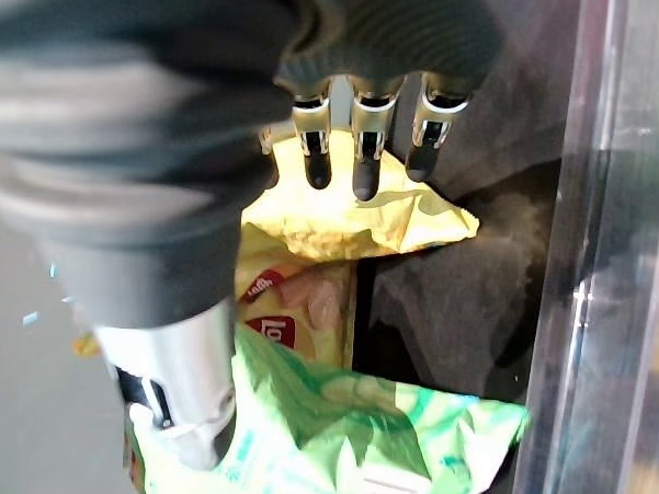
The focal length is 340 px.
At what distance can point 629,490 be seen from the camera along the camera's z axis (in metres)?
0.119

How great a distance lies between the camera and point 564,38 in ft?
0.515

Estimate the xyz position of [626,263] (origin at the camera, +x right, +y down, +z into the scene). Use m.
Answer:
(0.105, 0.006, 0.127)

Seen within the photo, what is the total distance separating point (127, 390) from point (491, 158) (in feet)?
0.639

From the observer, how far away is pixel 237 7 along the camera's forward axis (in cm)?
4.4

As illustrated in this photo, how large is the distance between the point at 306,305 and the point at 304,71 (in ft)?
0.856

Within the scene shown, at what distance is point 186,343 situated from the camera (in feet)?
0.227

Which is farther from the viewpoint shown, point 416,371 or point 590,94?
point 416,371

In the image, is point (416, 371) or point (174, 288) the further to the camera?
point (416, 371)

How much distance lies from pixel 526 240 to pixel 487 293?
0.036 metres

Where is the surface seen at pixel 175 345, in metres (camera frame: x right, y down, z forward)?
(-0.031, 0.020, 0.068)

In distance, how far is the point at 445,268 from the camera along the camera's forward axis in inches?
8.81

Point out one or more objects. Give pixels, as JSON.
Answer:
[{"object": "yellow chip bag", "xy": [354, 221]}]

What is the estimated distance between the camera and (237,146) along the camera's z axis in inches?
2.17

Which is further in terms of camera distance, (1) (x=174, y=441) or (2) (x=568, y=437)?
(2) (x=568, y=437)

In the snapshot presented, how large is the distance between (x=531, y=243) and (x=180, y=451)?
16.3cm

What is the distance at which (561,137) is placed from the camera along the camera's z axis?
0.506 feet

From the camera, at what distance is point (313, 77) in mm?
74
